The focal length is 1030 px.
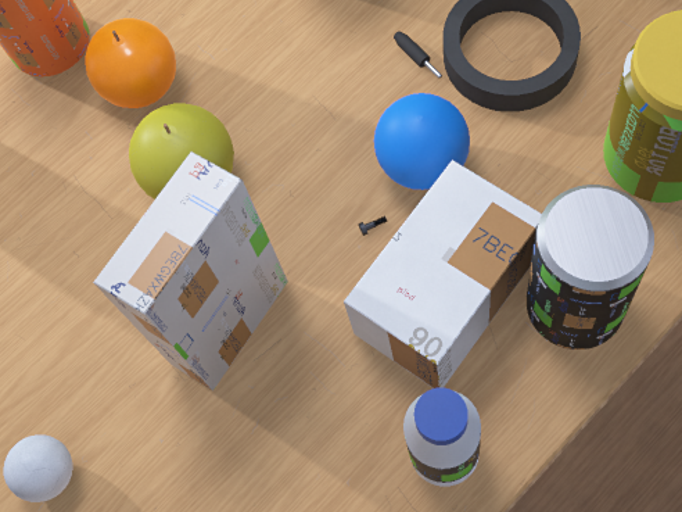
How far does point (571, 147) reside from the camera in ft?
2.425

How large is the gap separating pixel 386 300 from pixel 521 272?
4.30 inches

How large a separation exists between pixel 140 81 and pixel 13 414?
0.821 feet

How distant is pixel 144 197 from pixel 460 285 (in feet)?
0.851

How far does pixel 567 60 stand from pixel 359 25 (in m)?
0.164

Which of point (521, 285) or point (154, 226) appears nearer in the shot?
point (154, 226)

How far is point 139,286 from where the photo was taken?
1.830 feet

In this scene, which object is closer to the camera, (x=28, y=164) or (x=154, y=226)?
(x=154, y=226)

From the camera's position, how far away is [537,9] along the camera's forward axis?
0.774 metres

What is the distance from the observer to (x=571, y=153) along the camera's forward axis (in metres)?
0.738

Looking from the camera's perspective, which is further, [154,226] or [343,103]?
[343,103]

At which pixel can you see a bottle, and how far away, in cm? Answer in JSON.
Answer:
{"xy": [442, 436], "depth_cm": 56.7}

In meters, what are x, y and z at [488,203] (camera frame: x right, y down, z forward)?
(0.094, -0.034, 0.656)

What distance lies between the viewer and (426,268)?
644 mm

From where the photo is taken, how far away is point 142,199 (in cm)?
76.2

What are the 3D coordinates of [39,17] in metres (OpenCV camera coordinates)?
(-0.217, -0.171, 0.746)

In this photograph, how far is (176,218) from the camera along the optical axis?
0.571m

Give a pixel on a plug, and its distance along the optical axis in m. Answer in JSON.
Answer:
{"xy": [415, 52], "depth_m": 0.772}

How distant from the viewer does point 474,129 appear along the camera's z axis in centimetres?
75.3

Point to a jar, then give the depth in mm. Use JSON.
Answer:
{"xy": [678, 104], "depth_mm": 602}
